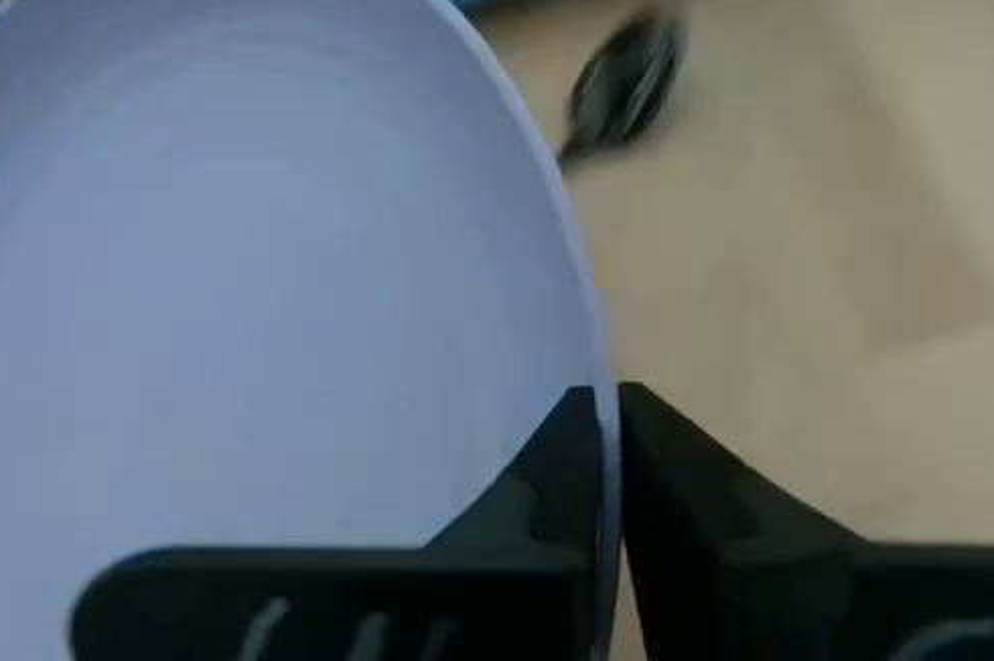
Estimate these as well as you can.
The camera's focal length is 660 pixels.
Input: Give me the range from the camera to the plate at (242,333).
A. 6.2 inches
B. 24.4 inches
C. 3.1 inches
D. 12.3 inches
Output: A.
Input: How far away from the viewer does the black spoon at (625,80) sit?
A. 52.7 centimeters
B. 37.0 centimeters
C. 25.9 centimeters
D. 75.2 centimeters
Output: C.
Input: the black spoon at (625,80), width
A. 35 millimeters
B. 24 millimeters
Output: A.
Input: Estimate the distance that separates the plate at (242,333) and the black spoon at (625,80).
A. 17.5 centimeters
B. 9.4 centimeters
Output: A.
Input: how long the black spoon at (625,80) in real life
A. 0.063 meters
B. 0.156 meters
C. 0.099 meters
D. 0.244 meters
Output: A.
